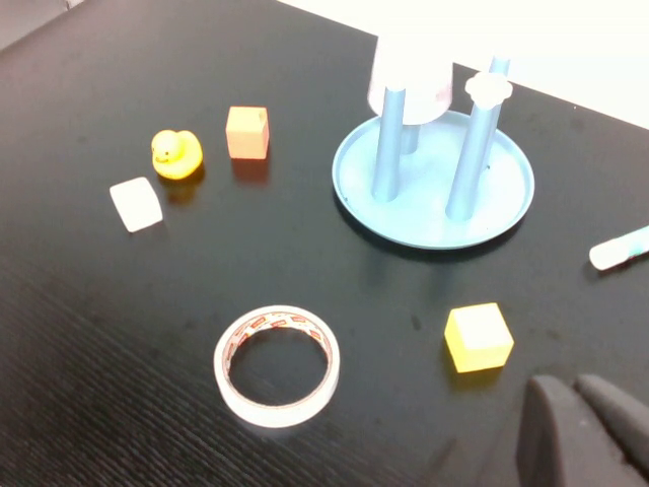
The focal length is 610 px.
Input: Please identify which of the yellow rubber duck and the yellow cube seen at column 477, row 334 is nearest the camera. Use a full sentence.
Output: Between the yellow rubber duck and the yellow cube seen at column 477, row 334, the one more in the foreground is the yellow cube.
Input: Measured side to side, is the yellow cube seen at column 477, row 334 larger than 96 mm? Yes or no?
Output: no
Input: How wide do my fingers need to spread to hold the yellow rubber duck? I need it in mm. Use a full sentence.
Output: The yellow rubber duck measures 48 mm across.
Input: Planning a pinch grasp on the orange block: how wide is it? I need it in mm. Use a full sentence.
Output: The true width of the orange block is 42 mm.
Input: What is the depth value of the orange block? I need it in mm. Use a full sentence.
Output: From the viewpoint of this photo, the orange block is 616 mm away.
Input: Report the point-to-point distance between the orange block seen at column 246, row 129 and the yellow cube seen at column 477, row 334. I need it in mm. Use a full sentence.
Output: The estimated distance from the yellow cube seen at column 477, row 334 to the orange block seen at column 246, row 129 is 315 mm.
